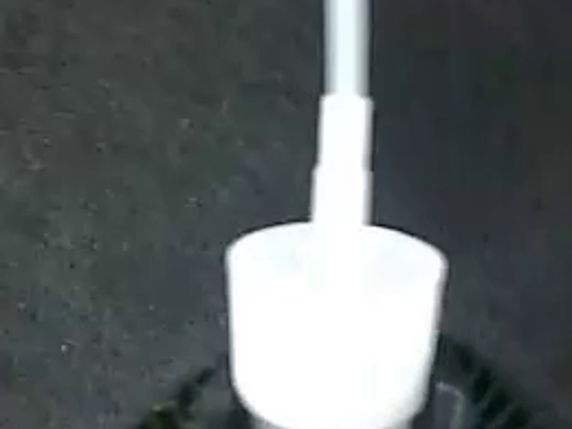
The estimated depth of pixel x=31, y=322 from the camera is 19.0 centimeters.
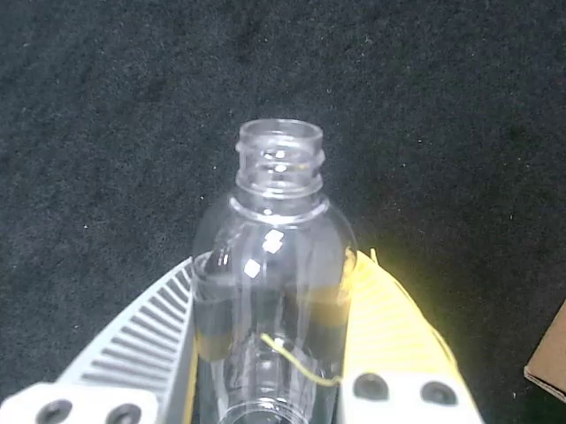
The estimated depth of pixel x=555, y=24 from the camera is 17.2 centimeters.
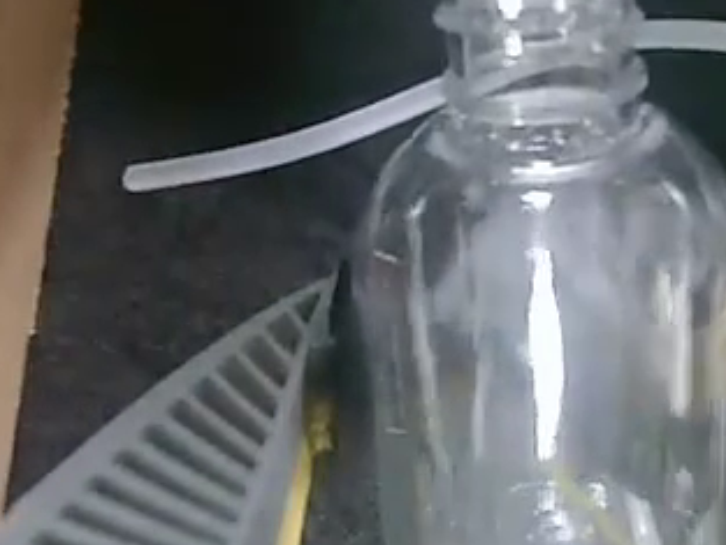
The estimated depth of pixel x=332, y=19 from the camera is 13.0 centimeters.
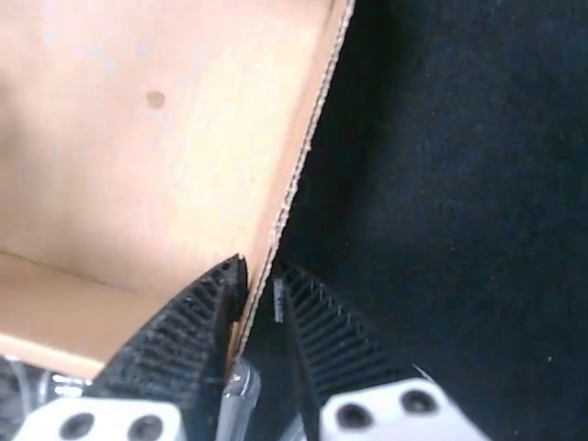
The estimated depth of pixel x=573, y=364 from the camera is 15.7 centimeters.
